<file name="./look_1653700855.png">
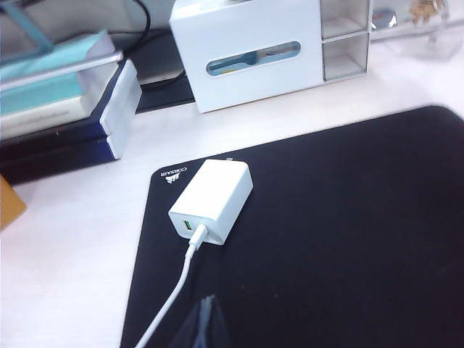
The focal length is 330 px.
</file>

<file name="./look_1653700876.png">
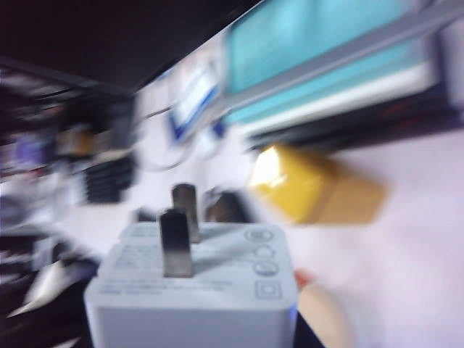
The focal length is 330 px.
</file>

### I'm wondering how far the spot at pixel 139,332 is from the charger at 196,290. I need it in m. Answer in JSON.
{"answer_m": 0.015}

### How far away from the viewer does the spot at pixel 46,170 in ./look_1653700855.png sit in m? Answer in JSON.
{"answer_m": 0.421}

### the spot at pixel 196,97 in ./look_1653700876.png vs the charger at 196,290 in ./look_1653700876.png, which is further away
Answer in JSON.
{"answer": "spot at pixel 196,97 in ./look_1653700876.png"}

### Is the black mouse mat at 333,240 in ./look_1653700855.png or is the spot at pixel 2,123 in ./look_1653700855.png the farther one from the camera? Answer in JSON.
{"answer": "spot at pixel 2,123 in ./look_1653700855.png"}

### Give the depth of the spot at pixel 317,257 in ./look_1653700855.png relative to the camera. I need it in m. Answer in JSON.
{"answer_m": 0.235}

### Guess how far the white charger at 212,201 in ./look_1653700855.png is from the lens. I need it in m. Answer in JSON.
{"answer_m": 0.261}

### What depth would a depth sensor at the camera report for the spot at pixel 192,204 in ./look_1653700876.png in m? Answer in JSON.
{"answer_m": 0.087}

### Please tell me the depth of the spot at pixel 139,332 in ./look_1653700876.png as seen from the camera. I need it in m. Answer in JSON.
{"answer_m": 0.073}

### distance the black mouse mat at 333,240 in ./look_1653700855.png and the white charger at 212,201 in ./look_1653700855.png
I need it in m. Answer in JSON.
{"answer_m": 0.097}

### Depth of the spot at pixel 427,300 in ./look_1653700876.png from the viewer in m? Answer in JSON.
{"answer_m": 0.344}

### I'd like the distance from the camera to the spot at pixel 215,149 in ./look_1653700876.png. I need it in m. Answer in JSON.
{"answer_m": 0.650}

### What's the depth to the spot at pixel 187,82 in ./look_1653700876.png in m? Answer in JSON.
{"answer_m": 0.782}

